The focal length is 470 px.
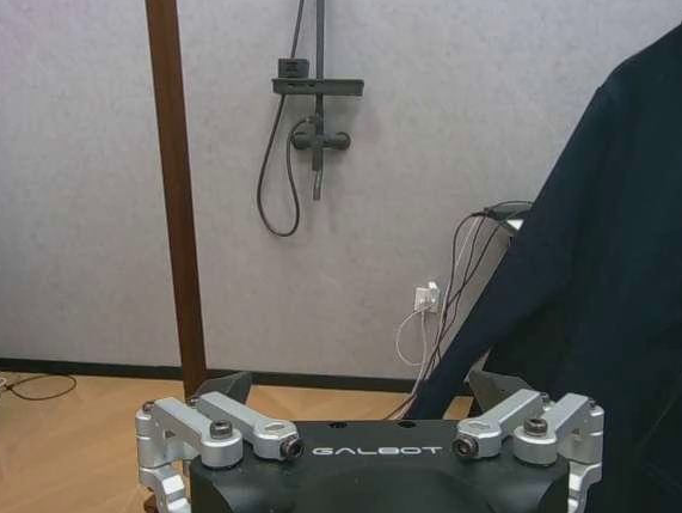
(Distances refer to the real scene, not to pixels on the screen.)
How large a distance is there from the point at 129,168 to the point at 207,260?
411 mm

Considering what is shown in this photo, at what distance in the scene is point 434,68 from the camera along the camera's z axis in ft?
4.87

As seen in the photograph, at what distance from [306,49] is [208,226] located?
675mm

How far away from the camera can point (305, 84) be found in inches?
55.39

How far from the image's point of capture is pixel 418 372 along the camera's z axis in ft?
5.78

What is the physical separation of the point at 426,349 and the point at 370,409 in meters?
0.30

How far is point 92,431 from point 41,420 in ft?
0.68

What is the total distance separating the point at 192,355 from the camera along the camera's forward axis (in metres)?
0.94

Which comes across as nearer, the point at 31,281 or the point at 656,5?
the point at 656,5

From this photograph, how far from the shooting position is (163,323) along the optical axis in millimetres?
1781

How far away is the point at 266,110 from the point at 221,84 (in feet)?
0.55

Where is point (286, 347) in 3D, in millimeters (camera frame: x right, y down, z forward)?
(-207, 345, 1773)

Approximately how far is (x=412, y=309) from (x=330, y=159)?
604 millimetres

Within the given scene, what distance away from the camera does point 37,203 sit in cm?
169.2

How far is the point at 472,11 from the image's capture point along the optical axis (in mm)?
1434

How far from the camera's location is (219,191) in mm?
1628

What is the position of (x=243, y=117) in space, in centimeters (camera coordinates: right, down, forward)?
(-32.2, -45.6, 155.8)

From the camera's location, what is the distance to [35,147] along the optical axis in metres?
1.64

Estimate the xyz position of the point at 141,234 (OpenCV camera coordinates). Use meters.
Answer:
(-0.719, -0.077, 1.689)

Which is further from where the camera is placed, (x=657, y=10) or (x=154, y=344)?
(x=154, y=344)
